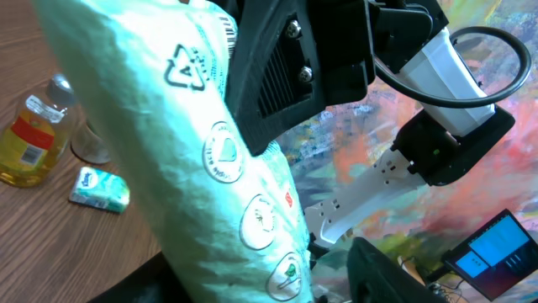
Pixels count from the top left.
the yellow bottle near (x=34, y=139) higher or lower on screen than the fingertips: higher
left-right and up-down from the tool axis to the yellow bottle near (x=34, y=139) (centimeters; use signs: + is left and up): (+27.2, -5.2)
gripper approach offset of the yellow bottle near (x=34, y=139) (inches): 8.5
